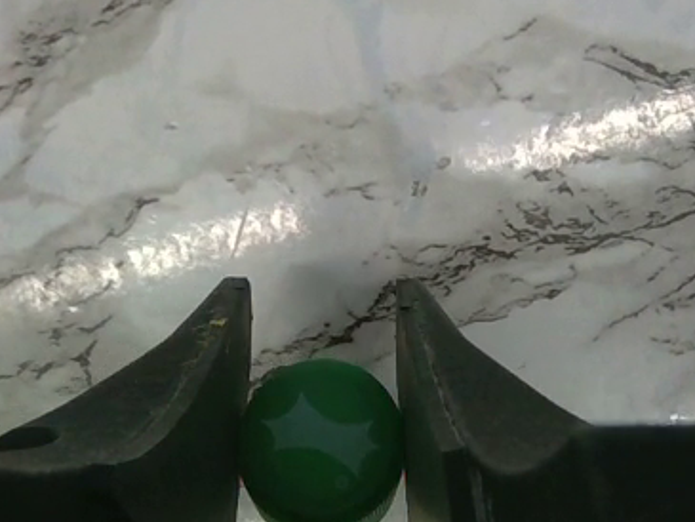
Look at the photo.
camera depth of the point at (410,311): 12.4 cm
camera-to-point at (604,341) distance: 16.6 cm
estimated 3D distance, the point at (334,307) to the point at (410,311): 5.0 cm
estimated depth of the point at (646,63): 16.1 cm
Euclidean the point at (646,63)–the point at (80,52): 13.1 cm
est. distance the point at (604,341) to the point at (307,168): 7.7 cm
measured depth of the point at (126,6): 17.4 cm
